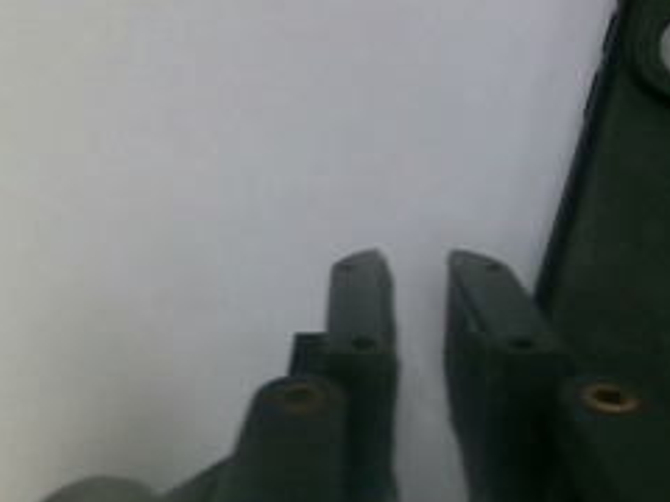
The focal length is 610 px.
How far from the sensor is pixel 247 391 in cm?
12.4

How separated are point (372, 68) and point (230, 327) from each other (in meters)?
0.068

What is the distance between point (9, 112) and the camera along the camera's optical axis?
0.165m

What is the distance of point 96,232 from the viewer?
0.146m

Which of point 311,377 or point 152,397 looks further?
point 152,397

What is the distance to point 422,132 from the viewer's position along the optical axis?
0.437ft

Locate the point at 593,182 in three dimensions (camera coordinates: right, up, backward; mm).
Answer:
(41, 11, -93)

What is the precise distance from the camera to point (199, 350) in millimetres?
130

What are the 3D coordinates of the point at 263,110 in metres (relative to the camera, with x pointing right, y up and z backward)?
(-0.017, 0.033, -0.145)

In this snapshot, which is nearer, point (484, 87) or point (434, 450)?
point (434, 450)

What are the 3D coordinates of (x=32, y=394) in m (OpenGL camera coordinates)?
(-0.067, -0.032, -0.137)

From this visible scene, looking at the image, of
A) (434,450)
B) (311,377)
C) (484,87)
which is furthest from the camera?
(484,87)

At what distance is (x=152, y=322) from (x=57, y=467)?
36 mm

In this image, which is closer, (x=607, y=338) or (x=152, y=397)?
(x=607, y=338)

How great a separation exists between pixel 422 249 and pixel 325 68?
0.171ft

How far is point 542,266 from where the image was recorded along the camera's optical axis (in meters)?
0.096

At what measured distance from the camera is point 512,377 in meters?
0.069

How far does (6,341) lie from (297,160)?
79 mm

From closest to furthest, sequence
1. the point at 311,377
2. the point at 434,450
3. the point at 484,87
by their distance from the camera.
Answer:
the point at 311,377
the point at 434,450
the point at 484,87

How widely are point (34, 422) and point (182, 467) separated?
0.037 m

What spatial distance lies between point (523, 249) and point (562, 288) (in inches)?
1.12

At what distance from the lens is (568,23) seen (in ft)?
0.435

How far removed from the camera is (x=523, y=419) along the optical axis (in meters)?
0.070
